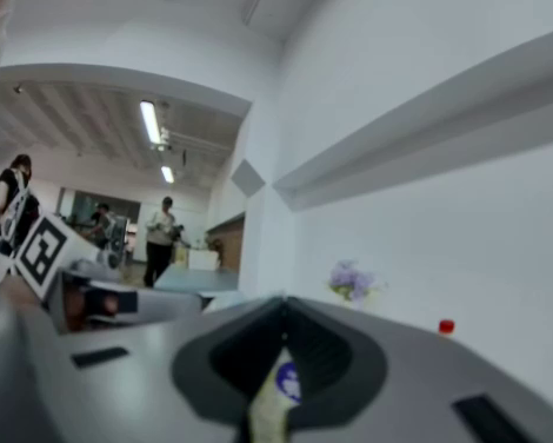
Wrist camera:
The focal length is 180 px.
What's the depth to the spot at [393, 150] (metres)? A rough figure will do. Approximately 0.50 metres.
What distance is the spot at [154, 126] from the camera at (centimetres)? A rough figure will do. About 242 centimetres from the camera.
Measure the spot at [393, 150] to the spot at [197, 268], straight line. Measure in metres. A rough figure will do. I'd say 2.10 metres.
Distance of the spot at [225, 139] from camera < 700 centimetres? Yes
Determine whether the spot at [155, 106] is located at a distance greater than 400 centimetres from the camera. No
